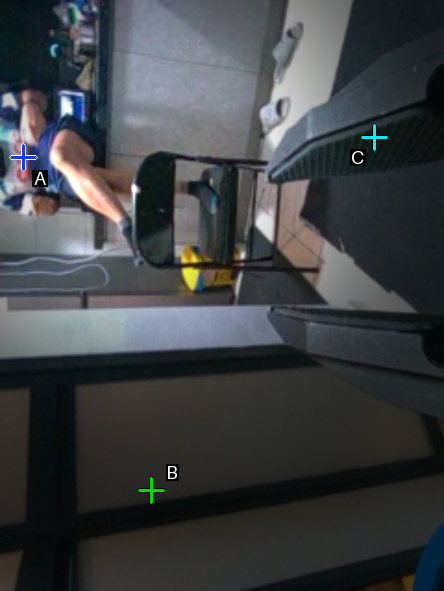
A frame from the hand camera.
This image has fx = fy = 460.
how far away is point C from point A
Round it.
Estimated: 77 in.

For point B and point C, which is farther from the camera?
Point B is the more distant one.

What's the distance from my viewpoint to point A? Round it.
70 in, roughly.

